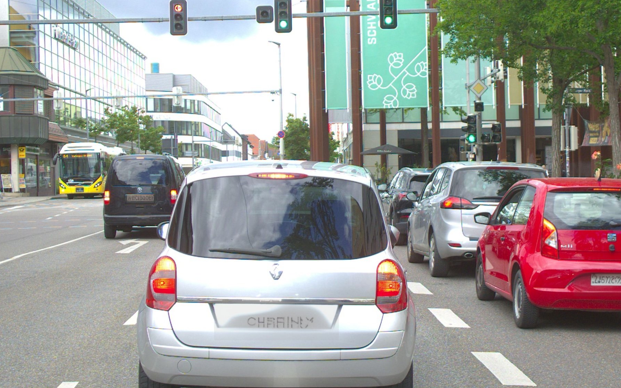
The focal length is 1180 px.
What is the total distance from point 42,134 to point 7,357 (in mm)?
64882

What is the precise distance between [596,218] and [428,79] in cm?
5429

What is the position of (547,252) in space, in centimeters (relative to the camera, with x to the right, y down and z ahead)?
(222, 54, 1114)

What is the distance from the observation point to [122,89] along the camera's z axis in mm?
65070

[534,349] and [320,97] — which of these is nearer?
[534,349]

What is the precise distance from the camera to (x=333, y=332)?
6653 millimetres

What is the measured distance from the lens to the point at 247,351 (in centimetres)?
664

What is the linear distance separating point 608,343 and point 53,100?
223 feet

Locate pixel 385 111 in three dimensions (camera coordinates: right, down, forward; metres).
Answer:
(4.56, -4.95, 71.69)

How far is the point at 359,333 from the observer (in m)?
6.66

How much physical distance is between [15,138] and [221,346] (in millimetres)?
67864

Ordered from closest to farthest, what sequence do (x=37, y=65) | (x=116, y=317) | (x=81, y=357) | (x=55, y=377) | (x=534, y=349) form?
1. (x=55, y=377)
2. (x=81, y=357)
3. (x=534, y=349)
4. (x=116, y=317)
5. (x=37, y=65)

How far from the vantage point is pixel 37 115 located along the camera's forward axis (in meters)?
72.7

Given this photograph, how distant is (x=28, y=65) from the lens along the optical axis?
72700 mm

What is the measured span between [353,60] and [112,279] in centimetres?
4967

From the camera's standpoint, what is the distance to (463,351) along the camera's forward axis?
9.84 m

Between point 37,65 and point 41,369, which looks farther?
point 37,65

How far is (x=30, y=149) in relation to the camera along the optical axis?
7347 centimetres

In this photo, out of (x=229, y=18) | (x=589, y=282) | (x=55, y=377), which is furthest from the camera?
(x=229, y=18)

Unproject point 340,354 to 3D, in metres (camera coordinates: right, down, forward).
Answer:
(0.17, 0.89, 6.65)

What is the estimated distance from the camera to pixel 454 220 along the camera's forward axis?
53.5 feet

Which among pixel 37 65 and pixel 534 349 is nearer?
pixel 534 349

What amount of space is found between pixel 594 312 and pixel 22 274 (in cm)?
906
